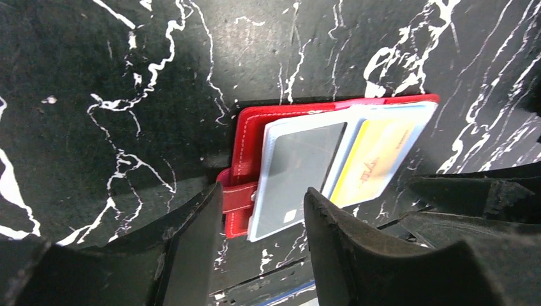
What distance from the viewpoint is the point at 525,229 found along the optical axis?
0.155 metres

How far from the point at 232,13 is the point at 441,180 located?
193 millimetres

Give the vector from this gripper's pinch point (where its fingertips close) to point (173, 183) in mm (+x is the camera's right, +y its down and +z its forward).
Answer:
(-49, -2, 4)

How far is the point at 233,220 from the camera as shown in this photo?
185 millimetres

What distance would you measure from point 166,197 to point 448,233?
17.8 cm

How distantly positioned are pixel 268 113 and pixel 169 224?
0.079 metres

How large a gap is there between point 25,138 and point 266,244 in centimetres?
18.4

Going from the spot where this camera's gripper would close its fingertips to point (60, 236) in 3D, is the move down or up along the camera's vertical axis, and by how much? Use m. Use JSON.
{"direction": "down", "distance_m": 0.024}

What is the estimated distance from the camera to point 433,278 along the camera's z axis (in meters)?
0.040

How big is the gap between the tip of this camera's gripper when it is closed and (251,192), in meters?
0.023

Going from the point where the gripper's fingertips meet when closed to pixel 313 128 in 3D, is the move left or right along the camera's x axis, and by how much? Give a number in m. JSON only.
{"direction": "right", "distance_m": 0.030}

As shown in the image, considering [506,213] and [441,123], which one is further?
[441,123]

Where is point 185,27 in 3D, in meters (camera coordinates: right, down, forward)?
(-0.031, -0.050, 0.107)

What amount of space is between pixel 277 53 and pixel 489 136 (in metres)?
0.297

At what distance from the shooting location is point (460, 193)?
207mm

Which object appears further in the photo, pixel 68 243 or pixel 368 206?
pixel 368 206

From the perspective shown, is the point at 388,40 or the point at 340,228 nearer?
the point at 340,228

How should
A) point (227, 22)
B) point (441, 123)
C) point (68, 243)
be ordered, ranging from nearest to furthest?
point (227, 22) < point (68, 243) < point (441, 123)

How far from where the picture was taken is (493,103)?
10.08 inches

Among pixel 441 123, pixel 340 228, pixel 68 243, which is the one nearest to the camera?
pixel 340 228

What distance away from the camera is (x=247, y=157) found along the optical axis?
6.20 inches

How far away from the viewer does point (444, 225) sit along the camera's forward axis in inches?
6.92

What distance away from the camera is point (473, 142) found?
29.2 cm

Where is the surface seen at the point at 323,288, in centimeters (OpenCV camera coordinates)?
(2.1, 4.8, 9.8)

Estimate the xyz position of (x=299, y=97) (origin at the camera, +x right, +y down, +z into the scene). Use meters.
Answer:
(0.019, -0.032, 0.153)

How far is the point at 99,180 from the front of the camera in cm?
13.2

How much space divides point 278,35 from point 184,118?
0.190 ft
